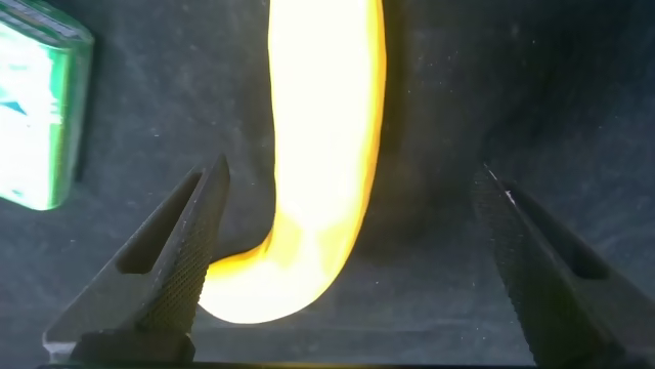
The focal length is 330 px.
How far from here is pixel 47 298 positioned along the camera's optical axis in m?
0.217

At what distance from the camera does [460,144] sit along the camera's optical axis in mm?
128

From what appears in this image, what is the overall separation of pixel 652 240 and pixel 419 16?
15.0cm

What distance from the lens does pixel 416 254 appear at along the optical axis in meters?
0.165

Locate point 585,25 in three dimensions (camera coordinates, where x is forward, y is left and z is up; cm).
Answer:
(10.2, -8.1, 5.0)

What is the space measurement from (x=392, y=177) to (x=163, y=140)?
9.6 centimetres

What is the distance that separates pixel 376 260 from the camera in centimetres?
17.0

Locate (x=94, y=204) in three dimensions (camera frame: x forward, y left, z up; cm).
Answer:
(16.2, 11.4, -0.8)

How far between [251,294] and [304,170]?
77 millimetres

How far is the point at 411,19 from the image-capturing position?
4.04 inches

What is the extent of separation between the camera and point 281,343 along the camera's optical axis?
22.1cm

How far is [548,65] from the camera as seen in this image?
109 millimetres

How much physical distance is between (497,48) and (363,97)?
0.161ft

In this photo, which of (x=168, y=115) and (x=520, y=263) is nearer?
(x=520, y=263)

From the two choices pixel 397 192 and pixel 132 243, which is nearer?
pixel 132 243

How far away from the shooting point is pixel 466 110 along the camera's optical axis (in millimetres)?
120

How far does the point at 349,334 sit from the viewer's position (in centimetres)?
20.6

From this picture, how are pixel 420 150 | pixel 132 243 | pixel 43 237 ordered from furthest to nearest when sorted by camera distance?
pixel 43 237, pixel 420 150, pixel 132 243

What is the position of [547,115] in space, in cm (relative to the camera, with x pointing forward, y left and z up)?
(11.9, -8.0, 2.6)

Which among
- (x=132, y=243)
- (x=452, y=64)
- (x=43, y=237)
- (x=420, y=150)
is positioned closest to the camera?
(x=132, y=243)

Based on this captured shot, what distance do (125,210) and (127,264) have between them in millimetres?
95

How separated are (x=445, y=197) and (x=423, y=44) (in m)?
0.065

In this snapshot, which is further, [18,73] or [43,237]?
[43,237]
